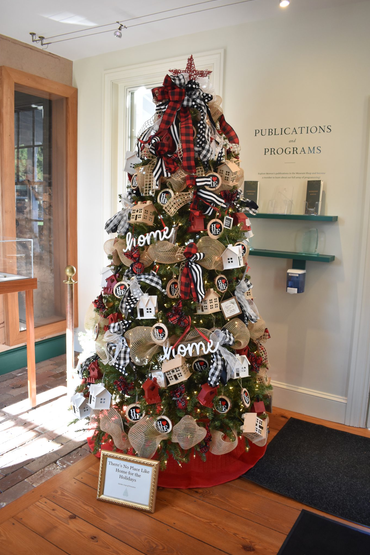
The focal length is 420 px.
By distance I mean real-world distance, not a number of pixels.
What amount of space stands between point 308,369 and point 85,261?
211 cm

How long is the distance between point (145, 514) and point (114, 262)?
117 cm

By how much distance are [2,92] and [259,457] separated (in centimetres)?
302

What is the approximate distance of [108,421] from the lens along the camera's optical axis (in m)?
1.96

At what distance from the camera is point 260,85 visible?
2.69m

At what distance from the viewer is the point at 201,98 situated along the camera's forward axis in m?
1.89

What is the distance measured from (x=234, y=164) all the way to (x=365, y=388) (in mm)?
1587

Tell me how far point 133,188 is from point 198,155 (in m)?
0.38

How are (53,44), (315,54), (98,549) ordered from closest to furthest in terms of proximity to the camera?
1. (98,549)
2. (315,54)
3. (53,44)

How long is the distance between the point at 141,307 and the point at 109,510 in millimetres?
898

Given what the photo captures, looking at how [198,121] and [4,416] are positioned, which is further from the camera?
[4,416]

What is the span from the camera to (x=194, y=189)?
1872 mm

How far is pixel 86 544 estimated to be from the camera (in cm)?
164

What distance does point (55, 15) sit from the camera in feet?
8.80

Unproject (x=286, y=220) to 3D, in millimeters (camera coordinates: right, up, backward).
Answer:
(658, 371, -2700)

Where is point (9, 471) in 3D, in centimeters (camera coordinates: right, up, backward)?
(-89, -99, -212)

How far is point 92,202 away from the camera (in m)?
3.60

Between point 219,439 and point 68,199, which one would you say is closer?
point 219,439

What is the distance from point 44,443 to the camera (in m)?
2.37

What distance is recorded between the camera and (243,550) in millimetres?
1636

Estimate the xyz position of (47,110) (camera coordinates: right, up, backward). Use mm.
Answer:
(-1141, 1387, -3461)

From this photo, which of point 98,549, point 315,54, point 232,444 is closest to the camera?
point 98,549
